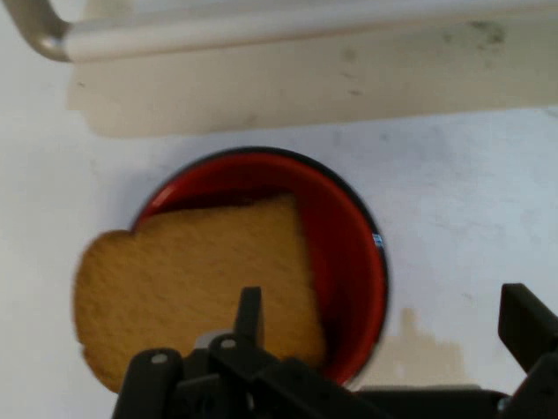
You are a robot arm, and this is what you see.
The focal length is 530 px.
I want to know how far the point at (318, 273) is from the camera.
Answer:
13.2 inches, roughly.
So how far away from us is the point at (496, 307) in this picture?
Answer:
It's about 12.5 inches away.
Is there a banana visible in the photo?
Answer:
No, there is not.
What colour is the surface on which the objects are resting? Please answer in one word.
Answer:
White
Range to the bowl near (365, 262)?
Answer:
It's about 11.6 inches away.
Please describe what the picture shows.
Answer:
The picture shows a brown item resembling a slice of bread resting in a round red dish with a dark rim, on a pale surface, with black gripper parts and a light-coloured bar also in view.
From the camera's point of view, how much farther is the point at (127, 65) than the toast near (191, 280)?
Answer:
That's about 3.3 inches.
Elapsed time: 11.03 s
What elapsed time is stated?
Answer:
The stated elapsed time is 11.03 s.
